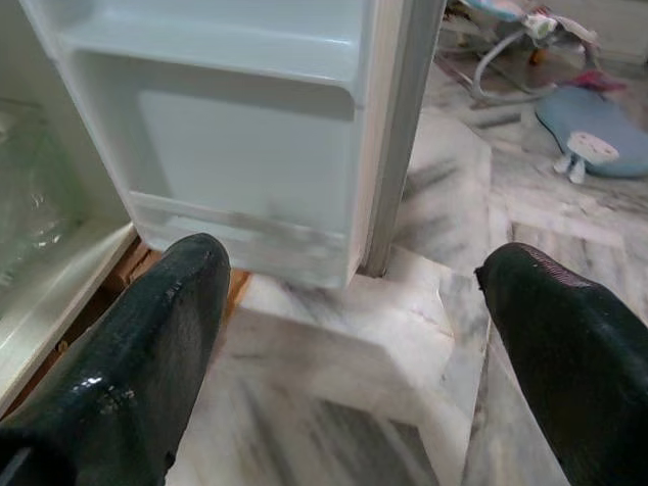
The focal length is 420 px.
Depth to pixel (421, 418), please. [centimetres] Tell me briefly.
Roughly 81.0 centimetres.
Camera-to-pixel (413, 401) range (centimetres)? Tell me briefly.
Pixel (413, 401) sits about 82.9 centimetres away.
Which one's further back, pixel (503, 260) or pixel (134, 209)? Tell me briefly.
Pixel (134, 209), I'd say.
Determine the distance from pixel (421, 418) to pixel (313, 428). [centimetres] Tell me briefly.
Looks like 21.2 centimetres.
What's the distance to pixel (313, 428) from the camera position (centimetres)? Tell me briefly.
The depth is 79.2 centimetres.
How far from the camera would you say pixel (317, 432) is (centimetres)? Tell me briefly.
78.7 centimetres from the camera.
